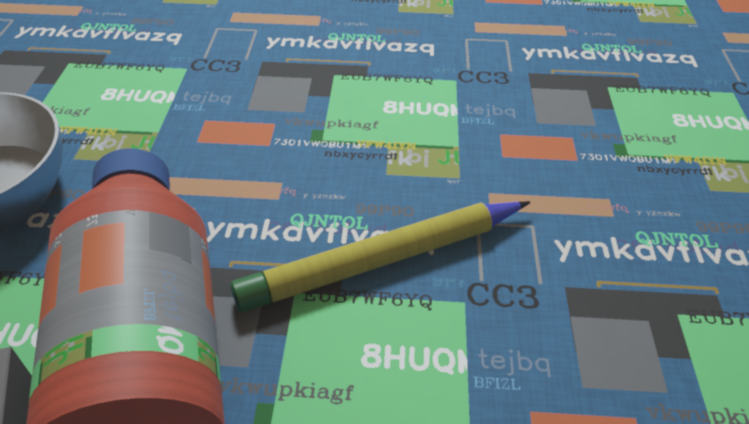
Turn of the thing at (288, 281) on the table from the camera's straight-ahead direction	66°
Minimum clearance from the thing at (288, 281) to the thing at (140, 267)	0.9 cm
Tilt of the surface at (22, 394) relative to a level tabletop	90°
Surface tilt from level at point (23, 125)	66°
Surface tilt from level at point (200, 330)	63°
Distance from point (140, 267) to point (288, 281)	6.5 cm
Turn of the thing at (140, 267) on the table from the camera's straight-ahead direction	14°
